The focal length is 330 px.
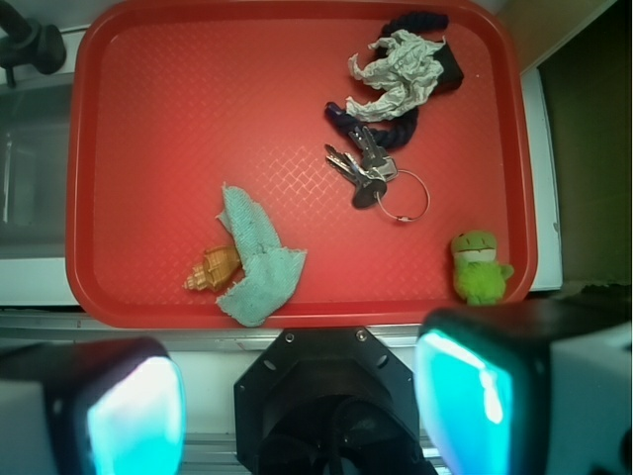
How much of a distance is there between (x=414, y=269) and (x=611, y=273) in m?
0.172

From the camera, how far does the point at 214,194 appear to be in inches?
11.36

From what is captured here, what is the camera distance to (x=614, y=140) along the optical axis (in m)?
0.244

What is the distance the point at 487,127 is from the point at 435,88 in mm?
61

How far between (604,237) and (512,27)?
0.705 ft

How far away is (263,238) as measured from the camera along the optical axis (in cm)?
27.6

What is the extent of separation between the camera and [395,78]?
11.06 inches

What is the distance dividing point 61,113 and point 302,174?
24.4 centimetres

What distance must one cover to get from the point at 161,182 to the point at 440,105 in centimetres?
26.4

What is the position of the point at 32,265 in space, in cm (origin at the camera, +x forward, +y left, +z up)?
(29.1, 25.4, -2.2)

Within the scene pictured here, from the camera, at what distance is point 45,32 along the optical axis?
0.281 m

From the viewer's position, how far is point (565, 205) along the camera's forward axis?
293mm

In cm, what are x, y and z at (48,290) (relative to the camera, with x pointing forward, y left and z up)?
(28.9, 23.5, -4.5)

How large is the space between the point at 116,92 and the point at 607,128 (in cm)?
44.2

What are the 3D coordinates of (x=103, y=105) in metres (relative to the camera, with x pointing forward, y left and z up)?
(0.295, 0.186, 0.129)

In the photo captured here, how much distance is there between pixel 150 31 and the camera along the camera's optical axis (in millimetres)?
301

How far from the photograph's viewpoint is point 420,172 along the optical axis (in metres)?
0.289

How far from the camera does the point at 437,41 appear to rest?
0.297m
